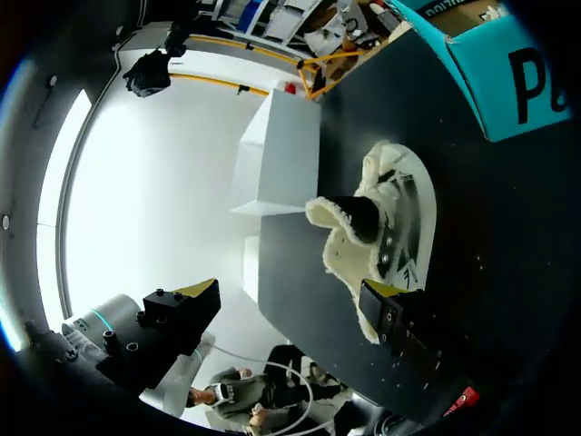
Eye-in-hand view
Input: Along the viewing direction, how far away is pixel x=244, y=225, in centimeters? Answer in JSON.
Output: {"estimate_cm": 161.4}
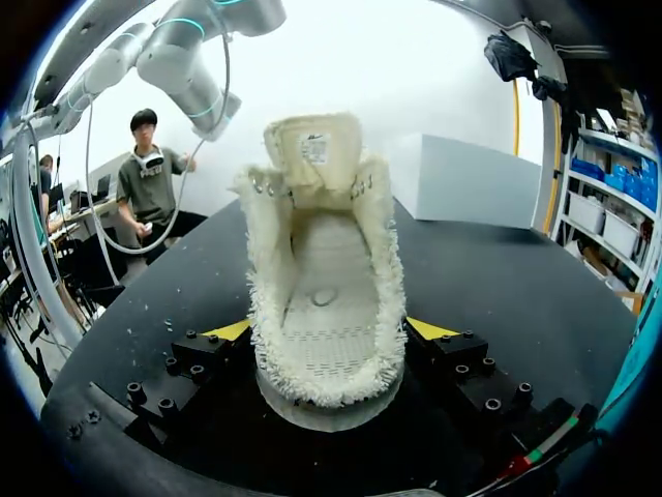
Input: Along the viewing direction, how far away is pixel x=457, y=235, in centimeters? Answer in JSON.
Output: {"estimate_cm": 28.3}
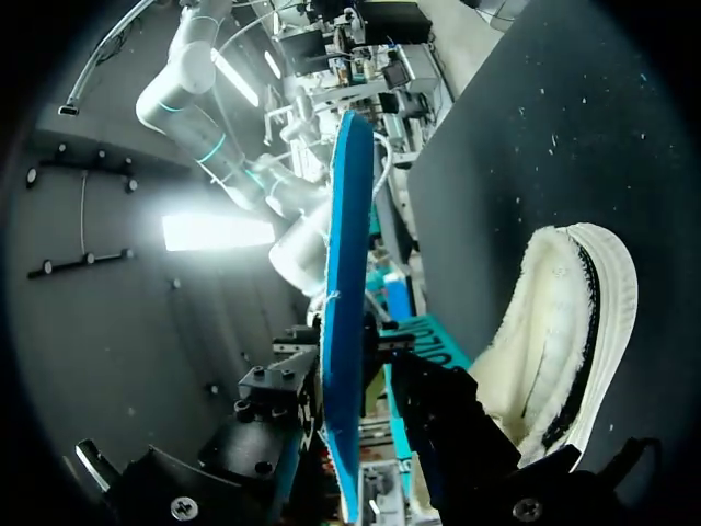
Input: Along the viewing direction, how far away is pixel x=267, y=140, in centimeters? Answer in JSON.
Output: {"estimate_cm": 167.6}
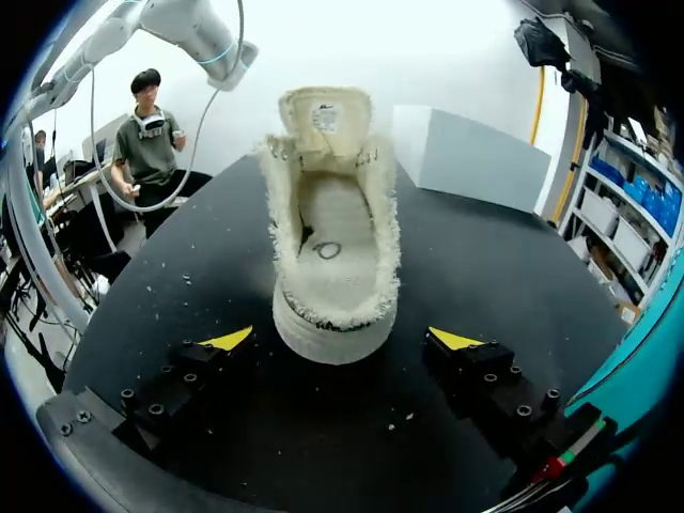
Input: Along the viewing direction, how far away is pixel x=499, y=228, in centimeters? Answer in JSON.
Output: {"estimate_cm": 27.5}
